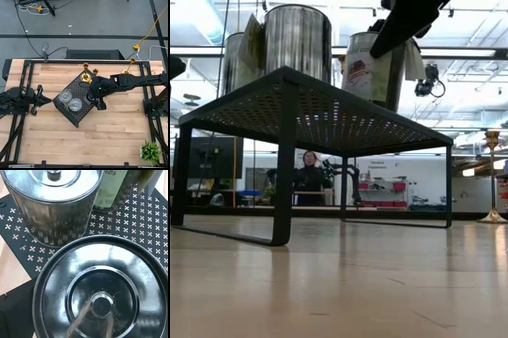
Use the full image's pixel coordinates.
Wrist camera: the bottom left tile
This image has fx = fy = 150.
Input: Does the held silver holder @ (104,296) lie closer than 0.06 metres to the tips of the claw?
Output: Yes
